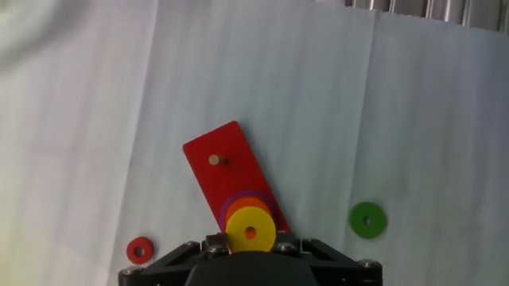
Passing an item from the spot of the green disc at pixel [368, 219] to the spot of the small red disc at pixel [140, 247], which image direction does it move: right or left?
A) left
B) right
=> A)
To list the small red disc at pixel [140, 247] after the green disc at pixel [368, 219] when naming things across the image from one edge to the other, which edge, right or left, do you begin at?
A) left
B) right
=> B)
